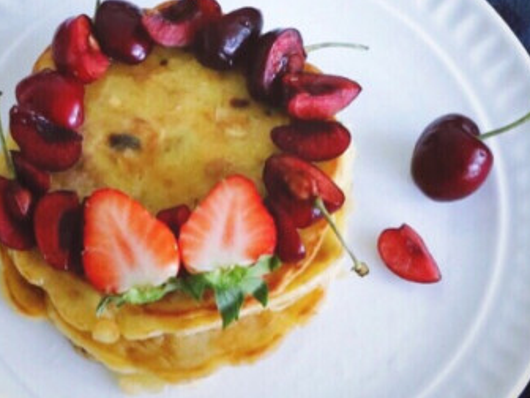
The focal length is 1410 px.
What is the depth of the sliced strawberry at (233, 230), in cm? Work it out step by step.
Opposite edges: (177, 235), (276, 235)
Physical span ≈ 2.7 cm
Apparent span = 276 - 177 = 99 px
Distance = focal length × physical span / apparent span = 1410 × 2.7 / 99 = 38.5 cm
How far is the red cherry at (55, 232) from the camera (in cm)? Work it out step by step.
Opposite edges: (59, 189), (57, 269)
Physical span ≈ 2.2 cm
Apparent span = √((59 - 57)² + (269 - 189)²) = 80 px
Distance = focal length × physical span / apparent span = 1410 × 2.2 / 80 = 38.8 cm
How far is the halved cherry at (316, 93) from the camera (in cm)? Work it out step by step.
Opposite edges: (280, 91), (362, 91)
Physical span ≈ 2.4 cm
Apparent span = 362 - 280 = 82 px
Distance = focal length × physical span / apparent span = 1410 × 2.4 / 82 = 41.3 cm
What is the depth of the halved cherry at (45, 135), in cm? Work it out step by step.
Opposite edges: (8, 123), (81, 156)
Physical span ≈ 2.3 cm
Apparent span = √((81 - 8)² + (156 - 123)²) = 80 px
Distance = focal length × physical span / apparent span = 1410 × 2.3 / 80 = 40.5 cm
